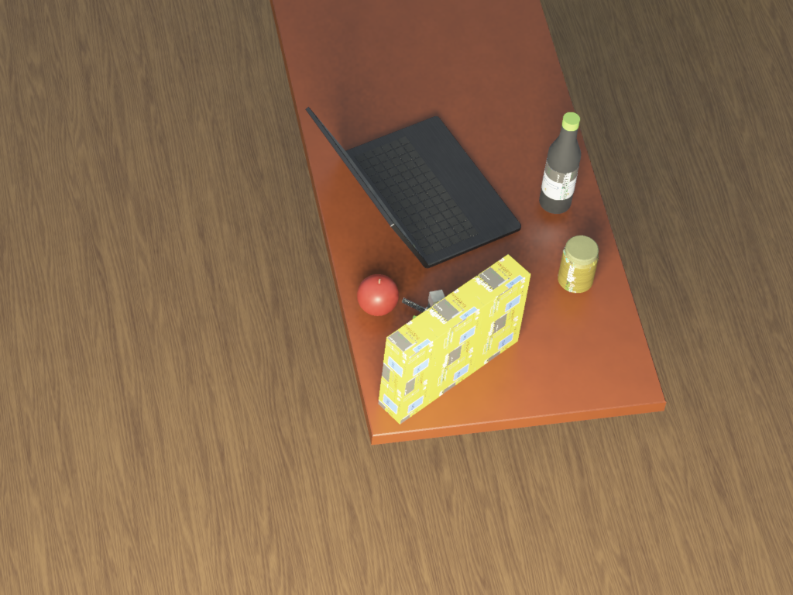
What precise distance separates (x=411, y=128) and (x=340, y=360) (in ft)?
2.482

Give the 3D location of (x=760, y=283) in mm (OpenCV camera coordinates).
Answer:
(798, -31, 5748)

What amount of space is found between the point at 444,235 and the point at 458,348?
1.137ft

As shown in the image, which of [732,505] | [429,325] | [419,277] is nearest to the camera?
[429,325]

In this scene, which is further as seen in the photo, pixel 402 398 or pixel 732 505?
pixel 732 505

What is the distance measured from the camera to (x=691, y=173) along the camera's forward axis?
5.928 m

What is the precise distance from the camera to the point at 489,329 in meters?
4.540

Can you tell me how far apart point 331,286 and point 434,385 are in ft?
3.773

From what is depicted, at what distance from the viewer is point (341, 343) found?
5.555m

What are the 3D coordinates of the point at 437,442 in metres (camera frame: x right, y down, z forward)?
(0.086, 0.300, 5.418)

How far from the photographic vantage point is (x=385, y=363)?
14.625 feet

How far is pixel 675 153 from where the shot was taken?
5963mm

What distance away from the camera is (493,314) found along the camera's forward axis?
4.511 m

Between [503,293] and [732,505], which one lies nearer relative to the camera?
[503,293]

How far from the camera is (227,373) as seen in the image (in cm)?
548.3

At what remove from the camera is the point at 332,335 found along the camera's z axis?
5.567m

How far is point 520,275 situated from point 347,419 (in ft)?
3.356

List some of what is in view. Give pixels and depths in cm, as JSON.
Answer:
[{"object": "jar", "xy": [578, 264], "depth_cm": 467.5}, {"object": "box", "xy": [453, 338], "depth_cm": 445.8}]
